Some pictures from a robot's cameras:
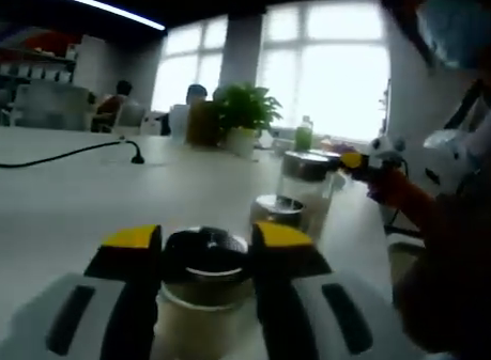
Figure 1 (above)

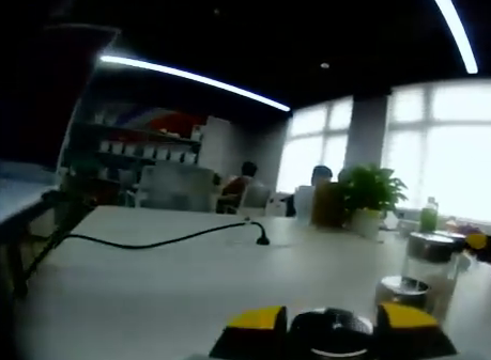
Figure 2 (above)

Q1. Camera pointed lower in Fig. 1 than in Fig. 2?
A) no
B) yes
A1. B

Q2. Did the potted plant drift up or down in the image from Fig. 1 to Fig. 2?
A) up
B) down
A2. B

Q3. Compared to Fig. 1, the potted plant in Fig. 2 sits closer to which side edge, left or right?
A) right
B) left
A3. A

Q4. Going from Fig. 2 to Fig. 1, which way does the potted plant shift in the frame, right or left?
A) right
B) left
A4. B

